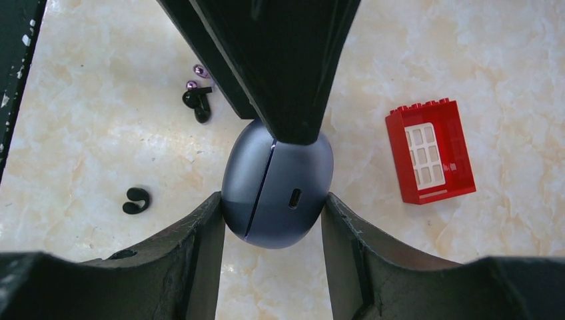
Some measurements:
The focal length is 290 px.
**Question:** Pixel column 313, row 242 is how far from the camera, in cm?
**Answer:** 30.4 centimetres.

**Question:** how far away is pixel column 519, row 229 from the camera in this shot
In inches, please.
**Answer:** 13.0 inches.

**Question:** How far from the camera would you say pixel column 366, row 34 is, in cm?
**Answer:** 32.2 centimetres.

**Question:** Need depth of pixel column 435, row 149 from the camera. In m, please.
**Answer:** 0.322 metres.

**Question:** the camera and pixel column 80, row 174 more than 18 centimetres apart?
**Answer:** Yes.

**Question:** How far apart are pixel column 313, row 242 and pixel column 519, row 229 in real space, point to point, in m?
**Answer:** 0.245 metres.

